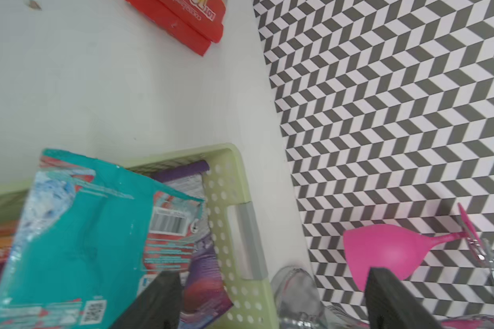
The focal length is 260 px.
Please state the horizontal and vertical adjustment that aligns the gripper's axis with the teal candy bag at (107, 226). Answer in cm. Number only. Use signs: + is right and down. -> [-10.6, 4.9]
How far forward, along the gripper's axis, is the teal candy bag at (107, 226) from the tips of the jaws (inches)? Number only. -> 2.7
